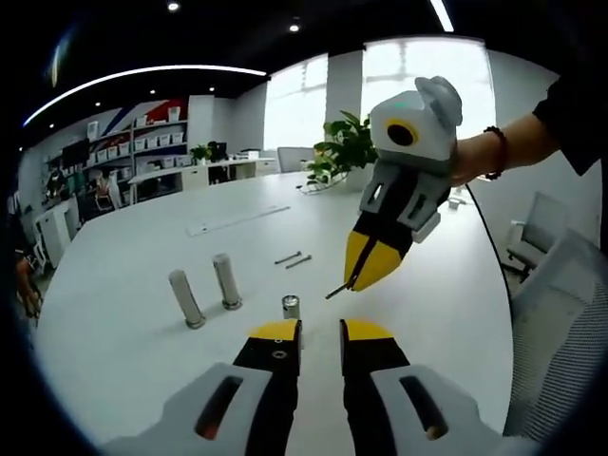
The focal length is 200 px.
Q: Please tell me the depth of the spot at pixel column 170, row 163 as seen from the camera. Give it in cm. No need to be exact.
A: 365 cm
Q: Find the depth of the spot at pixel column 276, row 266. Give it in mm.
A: 300 mm
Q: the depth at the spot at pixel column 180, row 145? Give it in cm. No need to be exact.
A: 382 cm
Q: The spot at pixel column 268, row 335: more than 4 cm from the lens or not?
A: yes
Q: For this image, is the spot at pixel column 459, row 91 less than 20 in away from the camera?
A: no
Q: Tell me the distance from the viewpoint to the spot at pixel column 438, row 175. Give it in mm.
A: 150 mm
